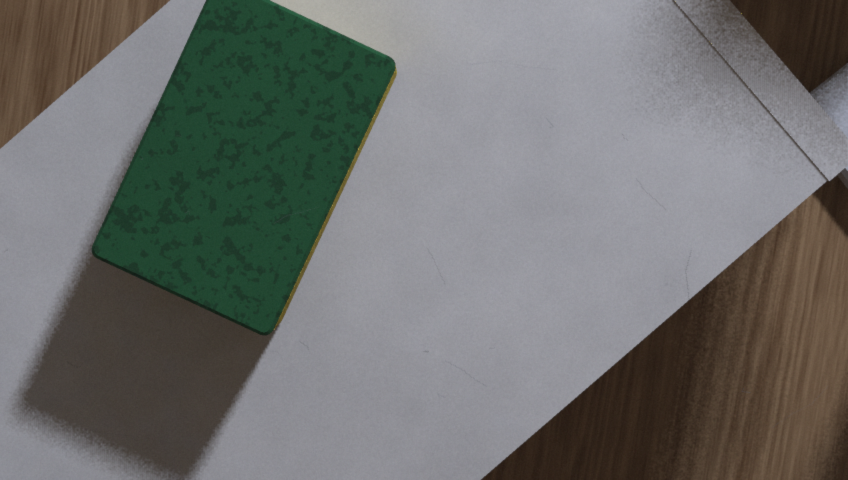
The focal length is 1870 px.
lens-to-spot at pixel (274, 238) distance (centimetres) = 52
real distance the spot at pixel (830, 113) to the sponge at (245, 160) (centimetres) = 30
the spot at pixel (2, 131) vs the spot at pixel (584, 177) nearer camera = spot at pixel (584, 177)
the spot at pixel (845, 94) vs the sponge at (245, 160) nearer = sponge at (245, 160)
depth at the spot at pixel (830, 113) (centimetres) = 74
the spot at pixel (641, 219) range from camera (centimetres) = 56
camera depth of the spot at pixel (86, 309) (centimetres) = 56
